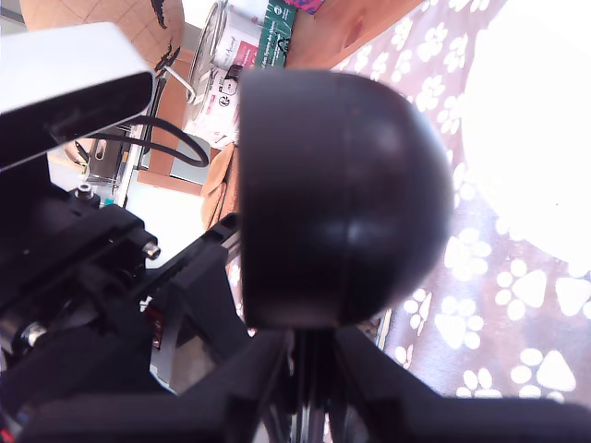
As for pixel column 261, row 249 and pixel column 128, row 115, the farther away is pixel column 128, row 115.
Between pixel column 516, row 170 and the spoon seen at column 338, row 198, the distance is 0.243 m.
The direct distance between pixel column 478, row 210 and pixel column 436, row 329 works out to 0.085 m.
